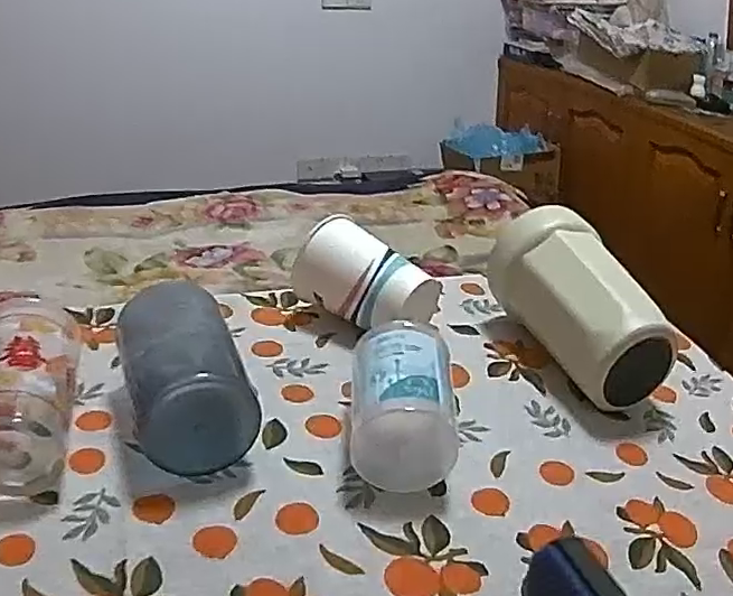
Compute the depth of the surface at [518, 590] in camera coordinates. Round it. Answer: 29 cm
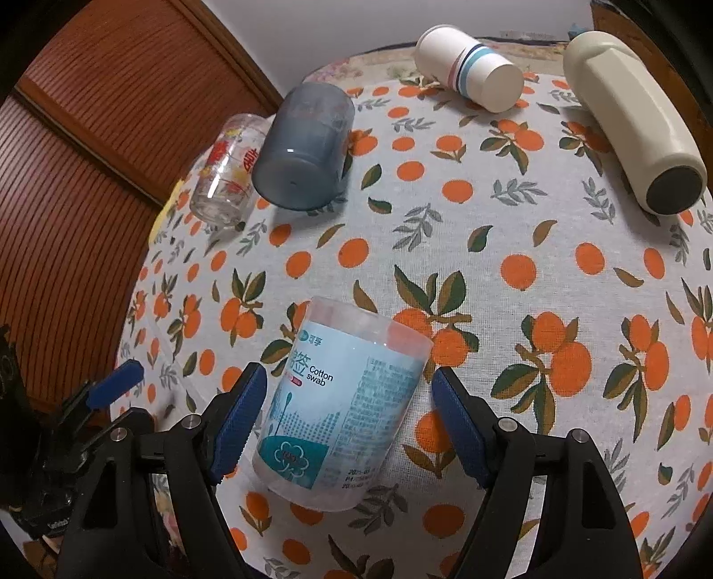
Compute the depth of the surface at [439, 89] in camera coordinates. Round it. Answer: 21 cm
